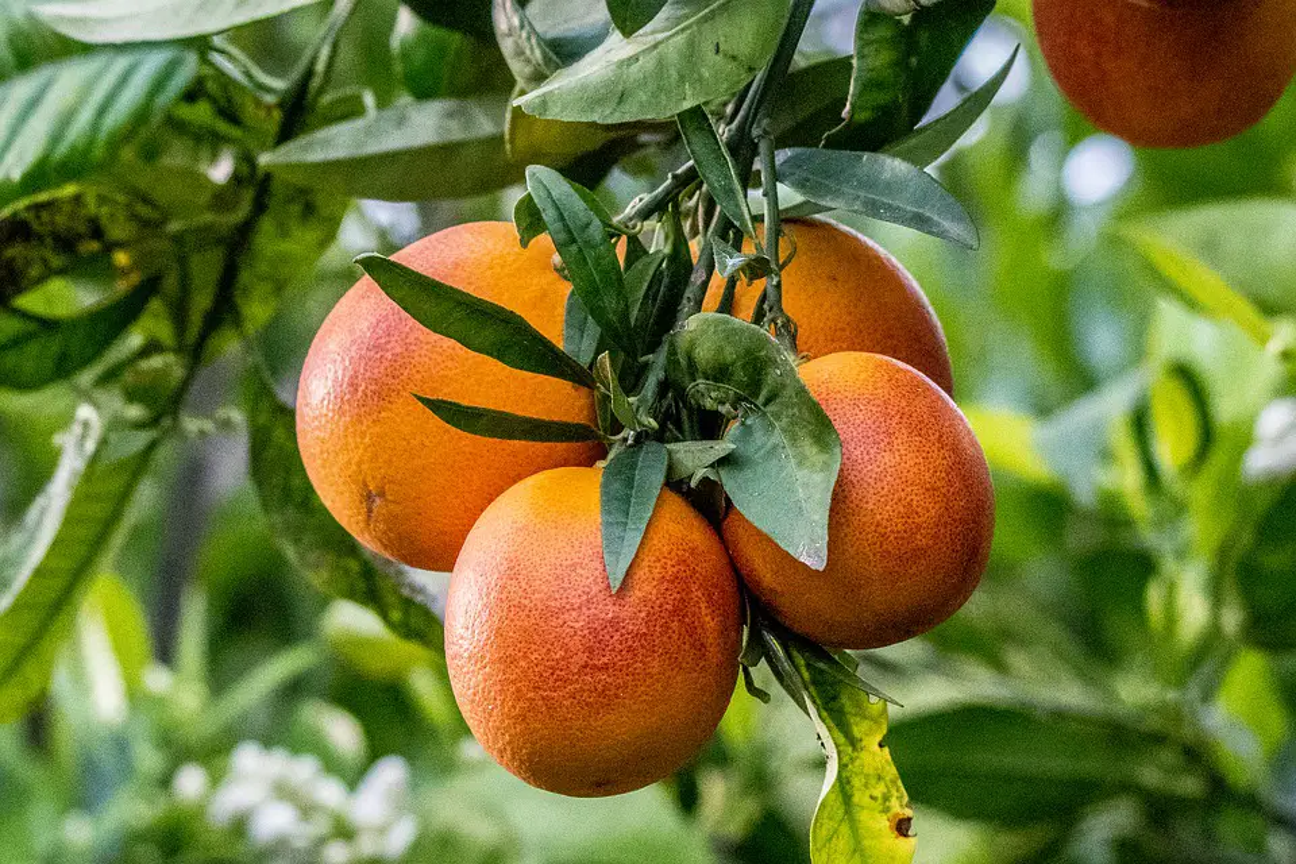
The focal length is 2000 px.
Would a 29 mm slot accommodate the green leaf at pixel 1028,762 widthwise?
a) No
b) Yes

a

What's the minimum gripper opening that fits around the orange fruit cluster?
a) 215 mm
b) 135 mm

b

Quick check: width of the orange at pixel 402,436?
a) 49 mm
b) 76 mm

b

